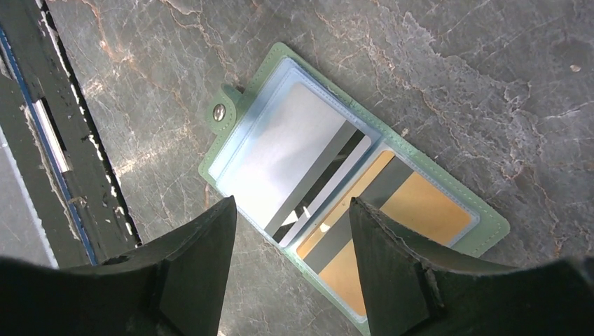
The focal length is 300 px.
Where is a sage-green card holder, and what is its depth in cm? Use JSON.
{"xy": [304, 153], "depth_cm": 17.3}
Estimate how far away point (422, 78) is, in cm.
15.4
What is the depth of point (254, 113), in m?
0.18
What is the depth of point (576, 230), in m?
0.14
